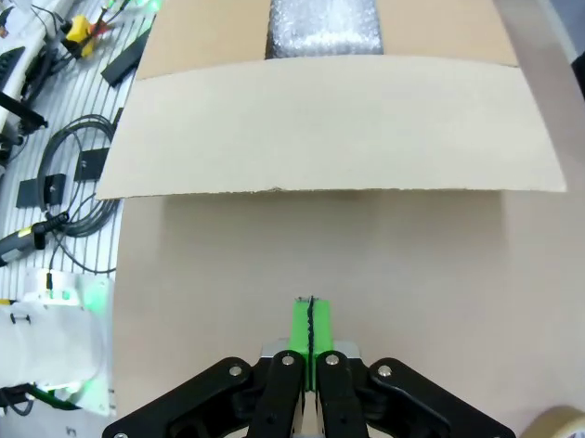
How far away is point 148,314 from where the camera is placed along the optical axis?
0.324 meters

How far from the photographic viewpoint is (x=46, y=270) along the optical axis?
0.503m

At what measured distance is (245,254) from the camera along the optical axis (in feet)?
1.069

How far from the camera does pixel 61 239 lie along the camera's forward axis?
51.5 cm

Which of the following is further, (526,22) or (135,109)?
(526,22)

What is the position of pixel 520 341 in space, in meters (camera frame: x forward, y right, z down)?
(0.269, 0.231, 0.123)

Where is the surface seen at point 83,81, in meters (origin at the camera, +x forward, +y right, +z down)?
(0.615, -0.474, -0.315)

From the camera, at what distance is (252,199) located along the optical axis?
1.110 ft

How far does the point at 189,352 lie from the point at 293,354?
24.8cm

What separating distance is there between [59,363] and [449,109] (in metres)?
0.557

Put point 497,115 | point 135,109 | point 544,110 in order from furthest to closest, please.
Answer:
point 544,110
point 135,109
point 497,115

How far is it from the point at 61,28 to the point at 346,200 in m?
0.760

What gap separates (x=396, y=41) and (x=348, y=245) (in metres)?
0.190

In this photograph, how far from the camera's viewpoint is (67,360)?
0.388 m

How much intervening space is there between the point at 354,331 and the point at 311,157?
175 millimetres

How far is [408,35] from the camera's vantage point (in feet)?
0.792

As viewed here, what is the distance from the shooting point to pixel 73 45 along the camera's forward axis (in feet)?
1.928

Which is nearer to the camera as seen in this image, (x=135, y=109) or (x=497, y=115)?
(x=497, y=115)

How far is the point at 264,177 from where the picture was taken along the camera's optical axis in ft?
0.662

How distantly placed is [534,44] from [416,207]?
32.7cm

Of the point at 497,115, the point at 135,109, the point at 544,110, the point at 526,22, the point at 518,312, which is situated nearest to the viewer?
the point at 497,115

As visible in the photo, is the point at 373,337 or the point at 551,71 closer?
the point at 373,337

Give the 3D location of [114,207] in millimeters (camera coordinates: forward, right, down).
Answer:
(524, -306, -21)
